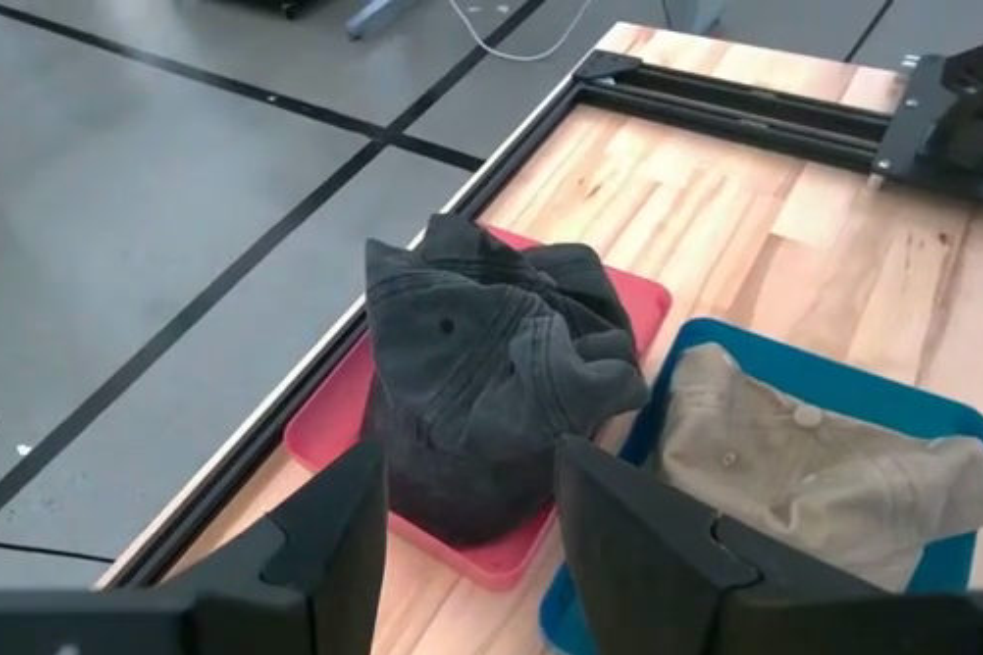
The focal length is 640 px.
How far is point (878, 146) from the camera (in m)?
0.60
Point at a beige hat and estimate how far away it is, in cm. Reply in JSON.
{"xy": [858, 491], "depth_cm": 33.4}
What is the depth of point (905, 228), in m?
0.56
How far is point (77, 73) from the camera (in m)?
2.91
